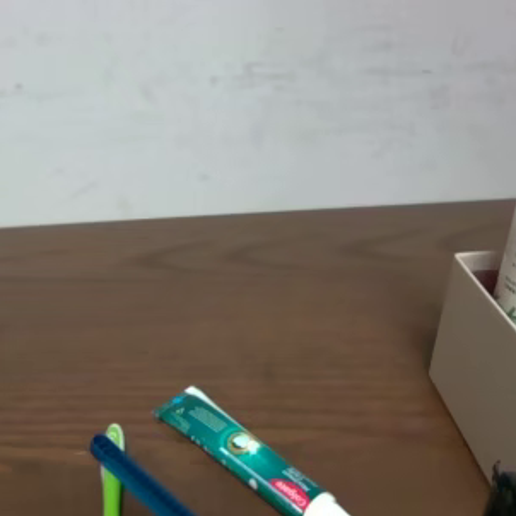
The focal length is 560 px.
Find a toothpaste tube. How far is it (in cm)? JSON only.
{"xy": [193, 416], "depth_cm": 33.0}
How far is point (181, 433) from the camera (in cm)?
33.6
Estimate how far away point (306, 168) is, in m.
0.592
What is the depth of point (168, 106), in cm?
54.9
